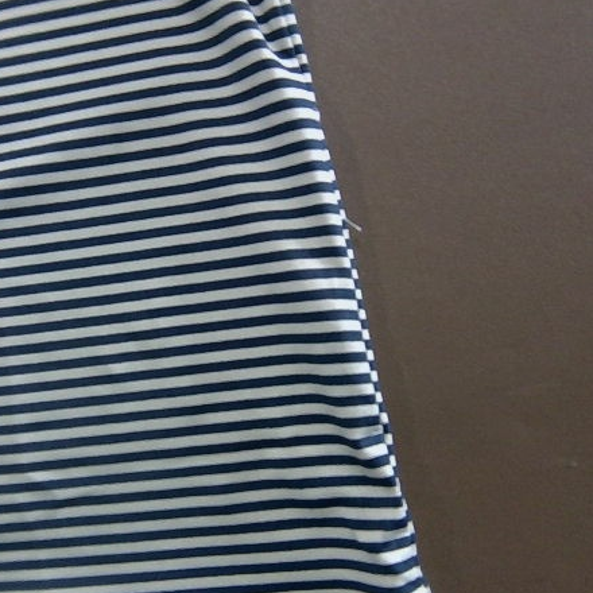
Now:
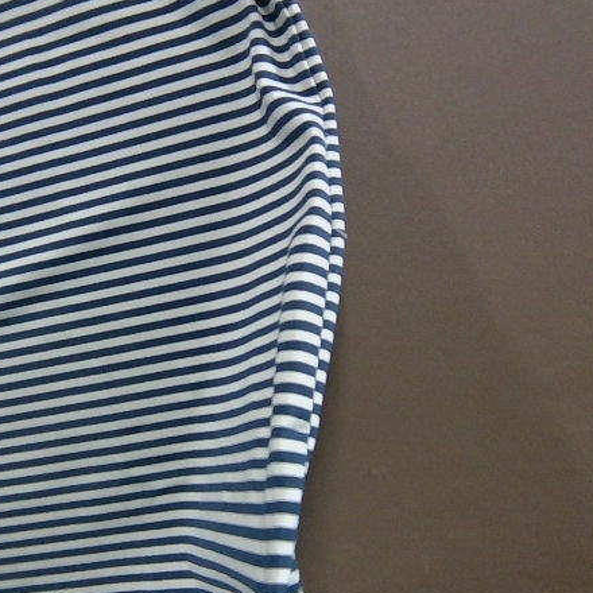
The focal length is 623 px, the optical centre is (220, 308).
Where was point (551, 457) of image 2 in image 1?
[527, 490]
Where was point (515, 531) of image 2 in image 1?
[482, 575]
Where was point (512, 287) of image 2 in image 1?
[492, 292]
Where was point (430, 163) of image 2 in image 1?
[408, 147]
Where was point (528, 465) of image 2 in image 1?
[501, 498]
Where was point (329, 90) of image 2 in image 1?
[301, 56]
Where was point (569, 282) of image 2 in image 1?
[555, 290]
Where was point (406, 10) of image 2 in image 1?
out of view
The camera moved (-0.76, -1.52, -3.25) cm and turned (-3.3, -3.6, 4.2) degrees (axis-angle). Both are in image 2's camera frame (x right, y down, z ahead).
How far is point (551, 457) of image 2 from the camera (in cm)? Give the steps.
In image 1: (527, 490)
Lens distortion: small
With the camera's turn undone = (527, 490) rotated by (3.3, 3.6, -4.2) degrees = (584, 432)
Shift in x = 584 - 551 = 33 px
Pixels from centre = 584 - 220 = 364 px
Depth = (focal length · move right - pixels from centre · move ahead) / shift = (623 · (-0.76) - 364 · (-3.25)) / 33 = (-473.48 - (-1183)) / 33 = 709.52 / 33 = 21.5 cm
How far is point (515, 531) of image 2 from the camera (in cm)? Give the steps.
In image 1: (482, 575)
Lens distortion: small
With the camera's turn undone = (482, 575) rotated by (3.3, 3.6, -4.2) degrees = (541, 519)
Shift in x = 541 - 515 = 26 px
Pixels from centre = 541 - 220 = 321 px
Depth = (focal length · move right - pixels from centre · move ahead) / shift = (623 · (-0.76) - 321 · (-3.25)) / 26 = (-473.48 - (-1043.25)) / 26 = 569.77 / 26 = 21.9 cm
